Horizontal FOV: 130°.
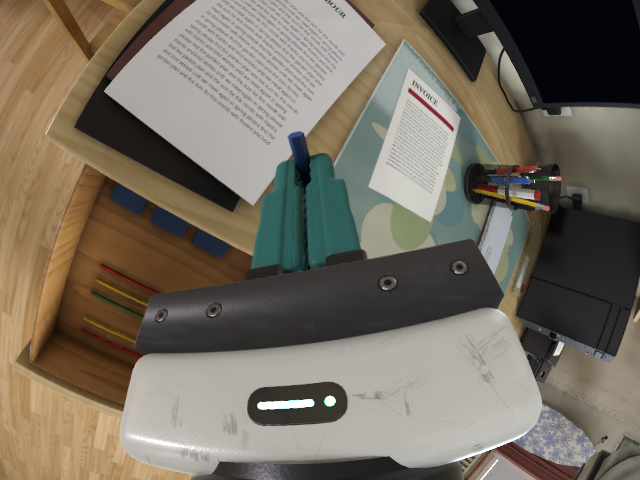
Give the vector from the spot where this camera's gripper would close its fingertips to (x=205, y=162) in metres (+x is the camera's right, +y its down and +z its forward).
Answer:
(-0.111, -0.046, 0.114)

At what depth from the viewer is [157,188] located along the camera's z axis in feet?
0.850

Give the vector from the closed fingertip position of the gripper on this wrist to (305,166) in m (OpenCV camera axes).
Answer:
(-0.001, -0.004, -0.013)

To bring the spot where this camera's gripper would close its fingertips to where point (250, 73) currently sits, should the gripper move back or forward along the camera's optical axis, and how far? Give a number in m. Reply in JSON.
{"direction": "forward", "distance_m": 0.113}

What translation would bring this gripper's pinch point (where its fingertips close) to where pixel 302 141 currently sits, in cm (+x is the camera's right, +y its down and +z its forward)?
(-0.2, -1.4, -2.2)

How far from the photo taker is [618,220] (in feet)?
1.775

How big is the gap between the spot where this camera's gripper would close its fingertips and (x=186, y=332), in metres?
0.107

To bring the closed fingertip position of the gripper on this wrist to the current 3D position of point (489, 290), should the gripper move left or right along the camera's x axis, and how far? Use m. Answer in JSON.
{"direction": "right", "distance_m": 0.044}

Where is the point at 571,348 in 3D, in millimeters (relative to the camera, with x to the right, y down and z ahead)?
(1347, 581, 998)

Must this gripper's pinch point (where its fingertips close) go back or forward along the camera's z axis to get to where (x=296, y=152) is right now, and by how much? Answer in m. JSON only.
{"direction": "back", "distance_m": 0.019}

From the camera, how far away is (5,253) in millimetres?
595

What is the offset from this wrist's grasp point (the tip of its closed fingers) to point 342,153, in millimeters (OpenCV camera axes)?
(35, -78, 199)

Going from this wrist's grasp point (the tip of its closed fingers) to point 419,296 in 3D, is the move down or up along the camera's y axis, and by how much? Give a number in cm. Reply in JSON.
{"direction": "down", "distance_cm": 4.5}

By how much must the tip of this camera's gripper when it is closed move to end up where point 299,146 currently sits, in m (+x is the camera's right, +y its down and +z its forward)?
(-0.004, -0.012, -0.021)

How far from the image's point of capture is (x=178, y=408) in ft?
0.155

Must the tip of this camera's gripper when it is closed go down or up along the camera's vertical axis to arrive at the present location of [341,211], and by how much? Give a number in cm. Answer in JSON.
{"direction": "down", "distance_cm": 2.3}

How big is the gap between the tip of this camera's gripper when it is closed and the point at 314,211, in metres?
0.051

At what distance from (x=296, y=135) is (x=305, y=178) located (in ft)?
0.077
